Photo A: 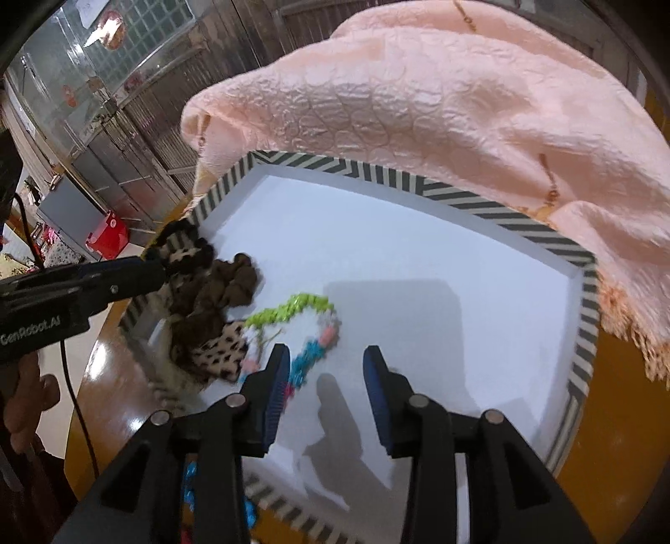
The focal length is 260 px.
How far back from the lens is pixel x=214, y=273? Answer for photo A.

~186 mm

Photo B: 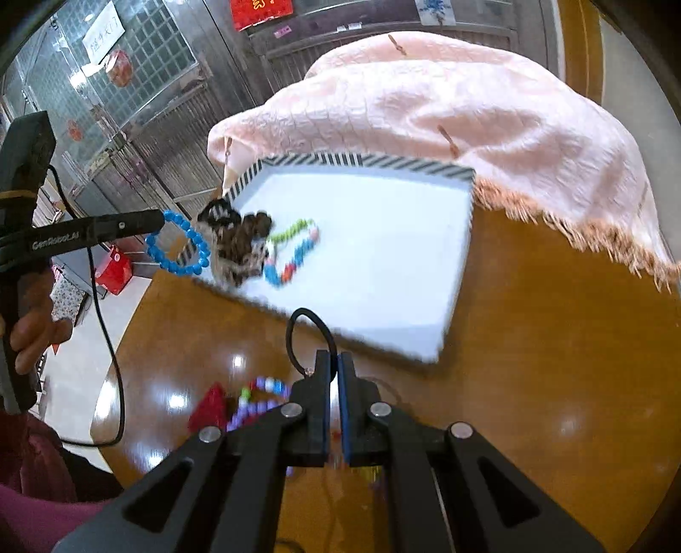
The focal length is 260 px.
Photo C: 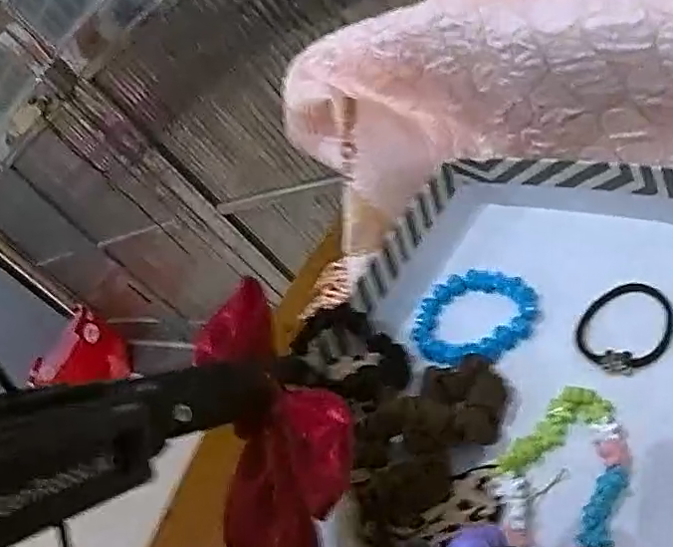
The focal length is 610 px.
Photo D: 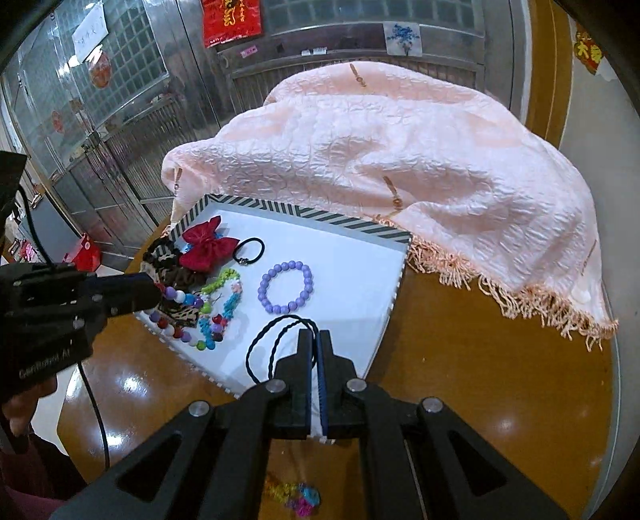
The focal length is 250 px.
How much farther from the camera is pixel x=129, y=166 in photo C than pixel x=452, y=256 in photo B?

1119 mm

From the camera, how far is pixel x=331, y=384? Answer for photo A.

~152 mm

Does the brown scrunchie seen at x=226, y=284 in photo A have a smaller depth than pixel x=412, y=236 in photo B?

Yes

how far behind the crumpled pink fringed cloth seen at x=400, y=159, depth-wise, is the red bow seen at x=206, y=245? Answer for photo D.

~53 mm

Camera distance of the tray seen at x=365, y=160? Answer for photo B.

~307 mm

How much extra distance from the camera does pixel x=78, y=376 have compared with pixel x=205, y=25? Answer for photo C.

~1623 mm

